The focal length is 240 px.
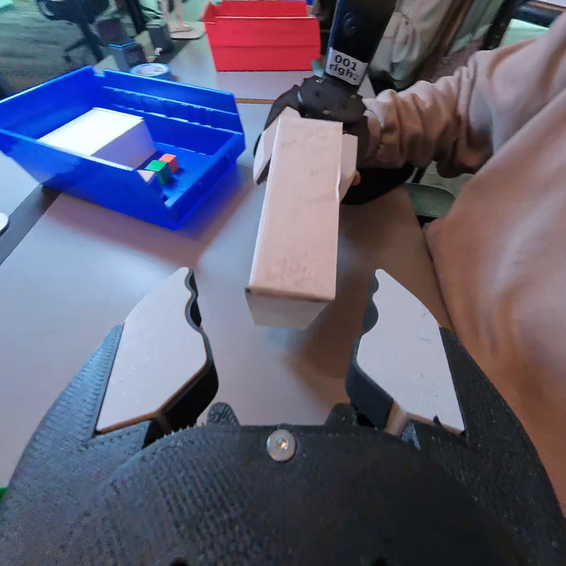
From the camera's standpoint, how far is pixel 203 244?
329mm

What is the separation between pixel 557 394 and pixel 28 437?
45.7 centimetres

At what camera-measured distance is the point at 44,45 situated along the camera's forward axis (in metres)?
2.849

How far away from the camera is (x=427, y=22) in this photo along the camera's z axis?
2.253 feet

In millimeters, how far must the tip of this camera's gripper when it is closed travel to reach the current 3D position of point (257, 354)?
136

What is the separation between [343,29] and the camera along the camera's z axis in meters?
0.206

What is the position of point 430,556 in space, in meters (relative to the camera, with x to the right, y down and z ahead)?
(0.023, 0.043, 0.037)

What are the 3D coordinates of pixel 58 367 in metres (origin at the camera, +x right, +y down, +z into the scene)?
(-0.225, 0.085, 0.238)

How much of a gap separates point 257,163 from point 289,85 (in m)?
0.551

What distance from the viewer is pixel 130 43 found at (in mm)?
606

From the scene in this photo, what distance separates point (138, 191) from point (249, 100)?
0.442m

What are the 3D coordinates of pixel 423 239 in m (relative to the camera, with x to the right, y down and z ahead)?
(0.201, -0.062, 0.340)

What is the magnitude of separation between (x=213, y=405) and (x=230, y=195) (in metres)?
0.377

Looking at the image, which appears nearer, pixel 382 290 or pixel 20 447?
pixel 382 290

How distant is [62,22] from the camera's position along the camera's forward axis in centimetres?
323.1

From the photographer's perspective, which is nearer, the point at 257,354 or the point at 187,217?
the point at 257,354

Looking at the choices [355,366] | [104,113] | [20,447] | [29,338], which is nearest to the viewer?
[355,366]

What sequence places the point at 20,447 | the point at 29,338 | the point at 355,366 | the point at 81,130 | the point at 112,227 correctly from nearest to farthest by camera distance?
the point at 355,366, the point at 20,447, the point at 29,338, the point at 112,227, the point at 81,130

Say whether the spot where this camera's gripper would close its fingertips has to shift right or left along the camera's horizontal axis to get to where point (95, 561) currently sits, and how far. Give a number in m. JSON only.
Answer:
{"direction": "left", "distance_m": 0.028}

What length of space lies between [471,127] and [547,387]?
33.8 centimetres

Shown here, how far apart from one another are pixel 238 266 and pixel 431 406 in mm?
272

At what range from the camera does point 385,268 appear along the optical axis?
1.019 feet

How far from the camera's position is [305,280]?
5.69 inches

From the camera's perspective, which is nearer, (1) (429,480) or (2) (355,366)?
(1) (429,480)

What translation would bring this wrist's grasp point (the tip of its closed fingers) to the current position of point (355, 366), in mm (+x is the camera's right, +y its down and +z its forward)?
(22, 34, -73)

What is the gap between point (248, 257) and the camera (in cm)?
31.8

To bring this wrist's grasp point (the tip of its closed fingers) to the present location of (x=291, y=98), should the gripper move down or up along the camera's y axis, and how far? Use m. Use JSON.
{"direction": "up", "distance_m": 0.185}
